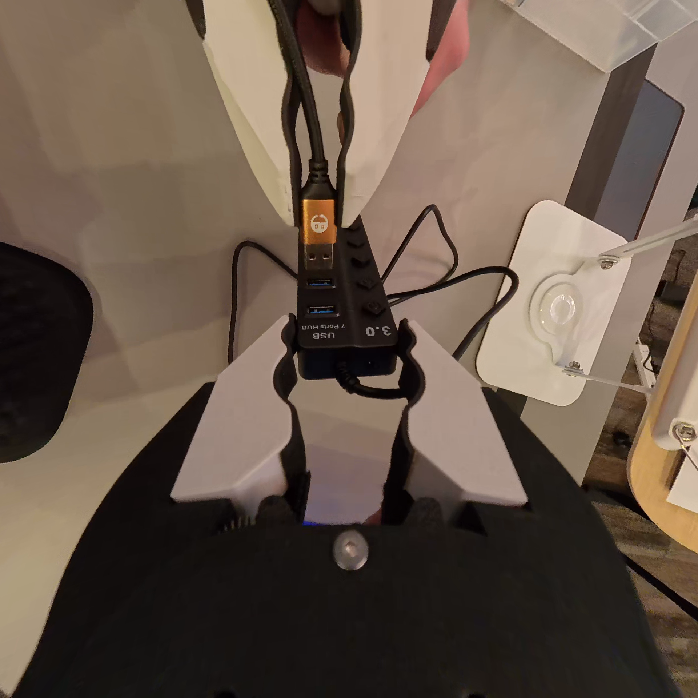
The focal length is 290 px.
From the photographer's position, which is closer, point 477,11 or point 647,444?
point 647,444

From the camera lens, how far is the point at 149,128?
0.845ft

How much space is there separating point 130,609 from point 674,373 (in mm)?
312

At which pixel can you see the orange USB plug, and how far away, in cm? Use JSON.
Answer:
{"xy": [318, 226], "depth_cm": 11.6}

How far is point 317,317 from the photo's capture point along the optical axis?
0.133 m

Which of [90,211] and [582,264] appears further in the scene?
[582,264]

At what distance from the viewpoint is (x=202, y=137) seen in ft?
0.876

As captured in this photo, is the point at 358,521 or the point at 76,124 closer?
the point at 76,124

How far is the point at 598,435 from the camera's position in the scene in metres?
0.410

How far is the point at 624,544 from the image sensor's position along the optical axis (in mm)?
1607

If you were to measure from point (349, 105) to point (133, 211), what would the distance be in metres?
0.262

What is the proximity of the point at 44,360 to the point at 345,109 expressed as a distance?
0.313 metres

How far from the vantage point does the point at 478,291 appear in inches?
13.52

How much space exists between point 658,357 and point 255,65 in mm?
2089

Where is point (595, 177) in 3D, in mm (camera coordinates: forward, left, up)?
(354, -298, 207)

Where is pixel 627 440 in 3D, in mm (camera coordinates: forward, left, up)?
(1434, -1363, -448)

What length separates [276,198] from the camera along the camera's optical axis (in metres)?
0.109

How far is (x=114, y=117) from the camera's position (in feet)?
0.826
